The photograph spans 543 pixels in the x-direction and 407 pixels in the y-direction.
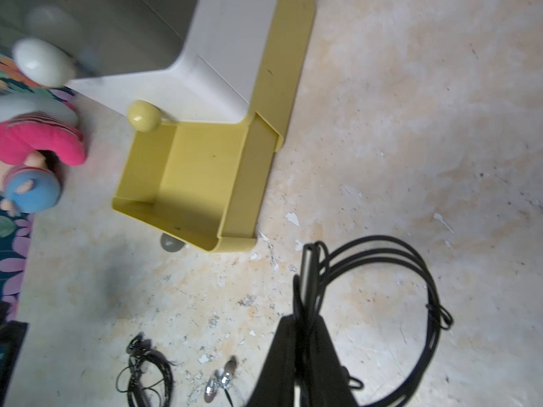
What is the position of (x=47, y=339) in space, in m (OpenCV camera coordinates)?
(-0.396, 0.225, 0.459)

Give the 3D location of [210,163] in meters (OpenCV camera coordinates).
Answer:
(-0.082, -0.053, 0.328)

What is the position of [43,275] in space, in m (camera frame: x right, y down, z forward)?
(-0.454, 0.134, 0.515)

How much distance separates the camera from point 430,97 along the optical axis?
0.666 ft

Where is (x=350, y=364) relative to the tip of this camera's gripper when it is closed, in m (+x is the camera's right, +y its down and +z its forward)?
(0.060, 0.087, 0.106)

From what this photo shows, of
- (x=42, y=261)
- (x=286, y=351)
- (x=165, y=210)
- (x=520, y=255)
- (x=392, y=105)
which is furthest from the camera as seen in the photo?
(x=42, y=261)

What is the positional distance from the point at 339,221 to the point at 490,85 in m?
0.174

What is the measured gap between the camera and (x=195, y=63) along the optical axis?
16.4cm

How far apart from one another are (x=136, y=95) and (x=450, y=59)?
29.9 cm

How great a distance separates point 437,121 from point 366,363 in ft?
0.702

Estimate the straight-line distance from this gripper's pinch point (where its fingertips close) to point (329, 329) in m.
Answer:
0.144

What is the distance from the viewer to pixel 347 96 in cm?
24.7

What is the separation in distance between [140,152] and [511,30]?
1.420 feet

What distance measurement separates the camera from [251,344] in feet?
0.835

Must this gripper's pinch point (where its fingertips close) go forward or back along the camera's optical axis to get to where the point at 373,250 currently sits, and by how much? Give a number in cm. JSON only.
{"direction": "forward", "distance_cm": 11.0}

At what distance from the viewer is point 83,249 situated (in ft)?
1.502

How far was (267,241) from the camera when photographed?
266 millimetres

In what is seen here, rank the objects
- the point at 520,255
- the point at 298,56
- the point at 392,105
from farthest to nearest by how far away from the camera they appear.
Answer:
the point at 298,56, the point at 392,105, the point at 520,255

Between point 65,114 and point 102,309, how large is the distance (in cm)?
39.8

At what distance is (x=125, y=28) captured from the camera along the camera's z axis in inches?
5.71

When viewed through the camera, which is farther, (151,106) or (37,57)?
(151,106)

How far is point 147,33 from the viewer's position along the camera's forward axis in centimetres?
14.4

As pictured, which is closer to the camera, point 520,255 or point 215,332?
point 520,255

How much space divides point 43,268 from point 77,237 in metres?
0.121

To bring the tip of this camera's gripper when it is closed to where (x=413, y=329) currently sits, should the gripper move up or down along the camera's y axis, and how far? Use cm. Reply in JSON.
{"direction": "down", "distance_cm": 5.0}

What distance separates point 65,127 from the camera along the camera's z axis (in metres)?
0.483

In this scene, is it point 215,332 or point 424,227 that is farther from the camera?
point 215,332
